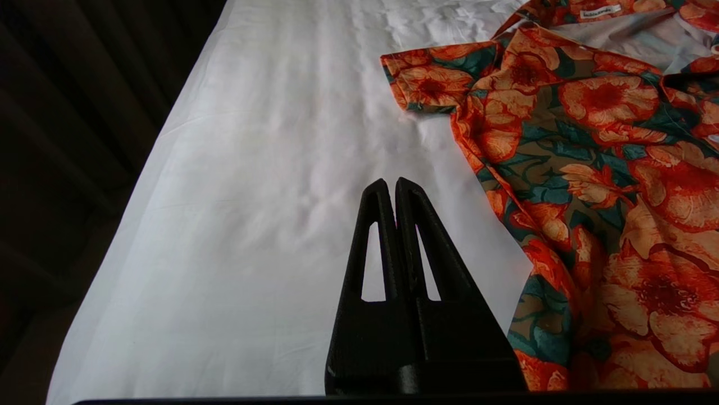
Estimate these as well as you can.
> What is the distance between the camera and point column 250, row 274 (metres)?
~0.296 metres
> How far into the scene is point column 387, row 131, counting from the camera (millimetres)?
~445 millimetres
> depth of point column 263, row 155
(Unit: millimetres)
~404 millimetres
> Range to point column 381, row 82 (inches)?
~20.9 inches
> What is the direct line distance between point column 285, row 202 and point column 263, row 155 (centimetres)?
~8.2 centimetres
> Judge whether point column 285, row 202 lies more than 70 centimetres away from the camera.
no
